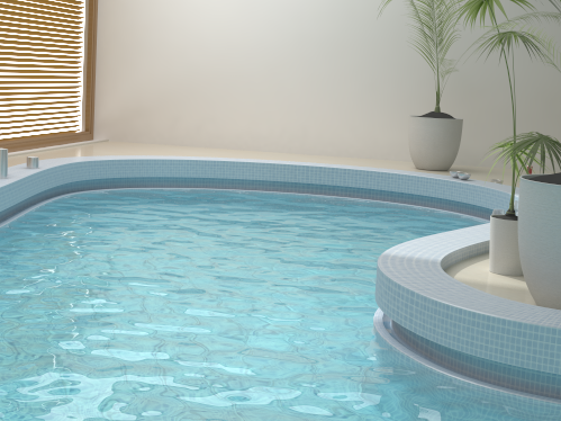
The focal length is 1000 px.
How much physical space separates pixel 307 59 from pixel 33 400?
10.0 metres

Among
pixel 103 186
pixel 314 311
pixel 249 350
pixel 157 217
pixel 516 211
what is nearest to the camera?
pixel 249 350

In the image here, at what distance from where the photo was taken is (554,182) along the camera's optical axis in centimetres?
493

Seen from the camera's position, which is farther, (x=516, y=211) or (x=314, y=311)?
(x=516, y=211)

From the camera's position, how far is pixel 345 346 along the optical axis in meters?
5.11

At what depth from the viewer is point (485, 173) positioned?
40.2 feet

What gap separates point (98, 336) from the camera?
5.01 meters

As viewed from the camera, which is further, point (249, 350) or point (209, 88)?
point (209, 88)

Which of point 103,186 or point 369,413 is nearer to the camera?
point 369,413

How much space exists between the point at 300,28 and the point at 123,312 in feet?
28.2

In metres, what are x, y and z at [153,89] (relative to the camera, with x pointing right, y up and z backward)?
(-1.79, 1.71, -13.97)

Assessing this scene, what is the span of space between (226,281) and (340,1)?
7.68m

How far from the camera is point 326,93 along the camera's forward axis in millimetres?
13511

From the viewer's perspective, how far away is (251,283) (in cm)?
647

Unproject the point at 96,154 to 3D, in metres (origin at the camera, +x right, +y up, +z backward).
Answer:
(-2.24, 0.68, -11.99)

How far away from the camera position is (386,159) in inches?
530

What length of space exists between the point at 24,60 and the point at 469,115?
5.79 metres

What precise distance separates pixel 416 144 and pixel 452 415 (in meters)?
8.30

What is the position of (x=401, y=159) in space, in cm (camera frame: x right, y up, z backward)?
(162, 69, -1343)

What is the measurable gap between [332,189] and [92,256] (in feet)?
15.5

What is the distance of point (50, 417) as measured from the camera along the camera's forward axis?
383 cm

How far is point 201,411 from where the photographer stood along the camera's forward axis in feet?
13.2

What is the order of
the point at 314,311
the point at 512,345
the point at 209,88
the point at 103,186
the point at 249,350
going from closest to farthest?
the point at 512,345
the point at 249,350
the point at 314,311
the point at 103,186
the point at 209,88
